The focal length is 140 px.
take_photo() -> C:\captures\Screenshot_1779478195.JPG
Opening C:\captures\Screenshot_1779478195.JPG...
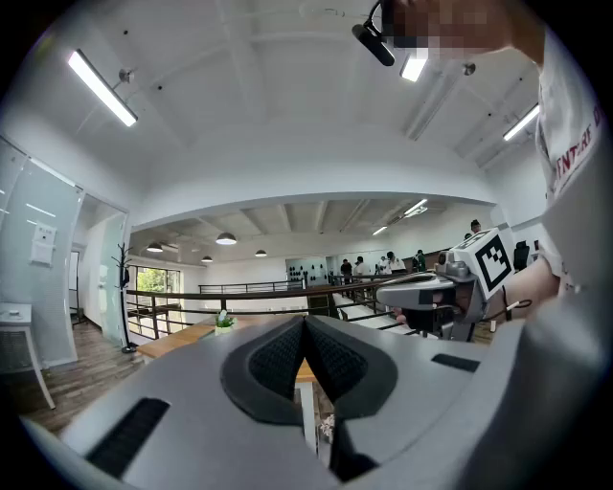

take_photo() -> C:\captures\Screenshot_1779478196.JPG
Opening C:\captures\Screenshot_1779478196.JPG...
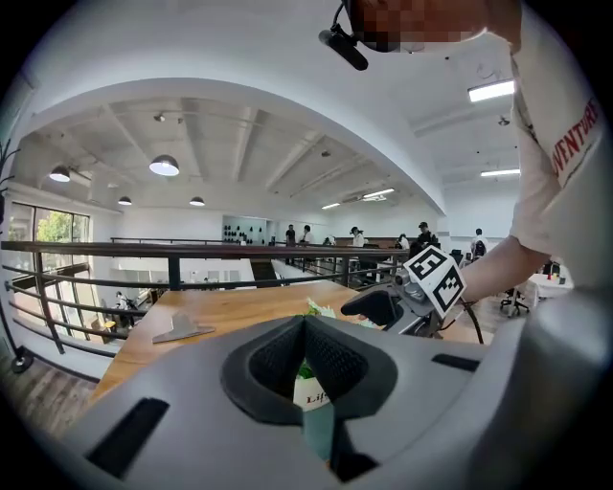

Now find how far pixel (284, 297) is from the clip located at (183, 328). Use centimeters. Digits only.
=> 44
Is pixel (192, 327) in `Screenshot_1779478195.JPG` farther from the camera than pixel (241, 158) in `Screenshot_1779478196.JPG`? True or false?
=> False
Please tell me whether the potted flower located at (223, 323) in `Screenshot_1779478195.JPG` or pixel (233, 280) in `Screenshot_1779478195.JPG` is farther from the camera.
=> pixel (233, 280) in `Screenshot_1779478195.JPG`
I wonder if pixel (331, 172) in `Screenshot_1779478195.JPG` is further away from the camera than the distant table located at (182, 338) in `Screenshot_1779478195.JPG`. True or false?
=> True
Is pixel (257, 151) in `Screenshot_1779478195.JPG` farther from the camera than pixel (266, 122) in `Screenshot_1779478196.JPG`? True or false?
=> False
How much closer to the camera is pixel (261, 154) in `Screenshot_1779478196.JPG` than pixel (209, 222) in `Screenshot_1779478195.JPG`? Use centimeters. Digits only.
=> 94
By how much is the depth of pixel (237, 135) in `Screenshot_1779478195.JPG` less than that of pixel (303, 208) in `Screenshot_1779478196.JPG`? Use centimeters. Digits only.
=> 385
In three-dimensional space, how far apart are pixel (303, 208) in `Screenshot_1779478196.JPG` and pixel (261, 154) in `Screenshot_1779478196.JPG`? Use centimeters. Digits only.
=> 262
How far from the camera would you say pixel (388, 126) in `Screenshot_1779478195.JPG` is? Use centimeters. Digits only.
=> 204
